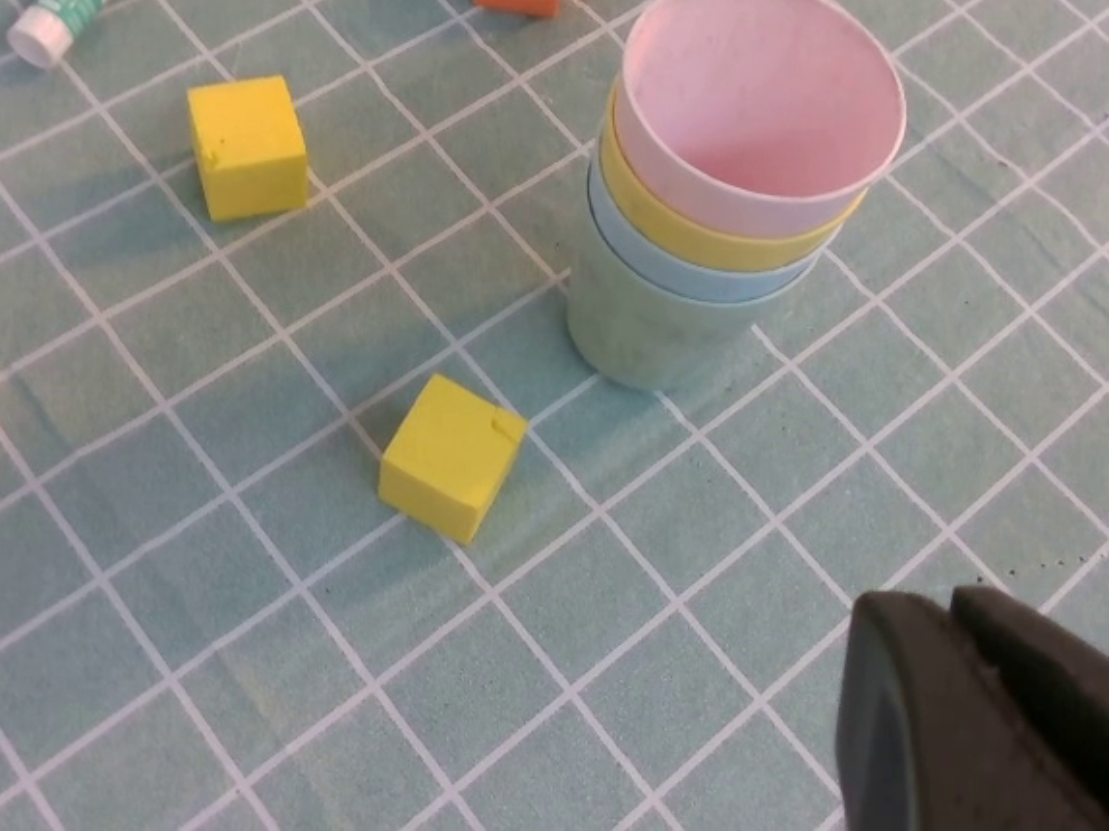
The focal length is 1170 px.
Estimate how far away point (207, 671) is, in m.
0.367
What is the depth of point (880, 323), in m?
0.452
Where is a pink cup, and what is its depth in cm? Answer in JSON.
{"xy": [758, 101], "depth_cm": 35.9}
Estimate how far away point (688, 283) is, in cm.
34.3
